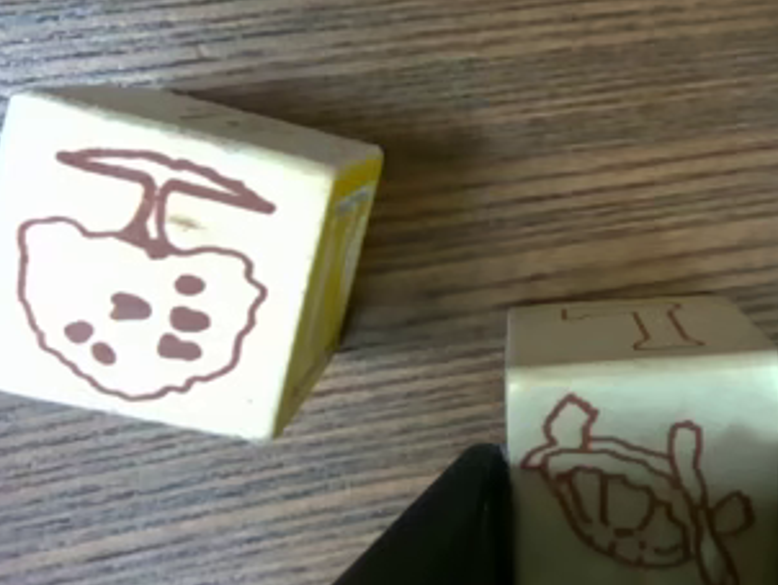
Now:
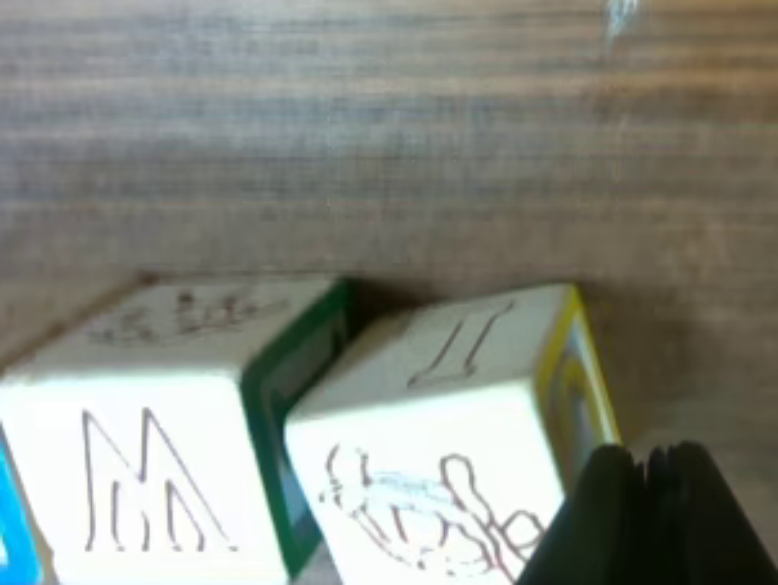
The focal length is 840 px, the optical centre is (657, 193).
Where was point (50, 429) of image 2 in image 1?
out of view
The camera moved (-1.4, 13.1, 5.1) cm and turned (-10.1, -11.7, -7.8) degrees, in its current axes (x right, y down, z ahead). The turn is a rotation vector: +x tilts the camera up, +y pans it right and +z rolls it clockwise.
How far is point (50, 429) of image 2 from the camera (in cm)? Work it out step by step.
Match in image 1: out of view, so can't triangulate
Depth: about 9.5 cm
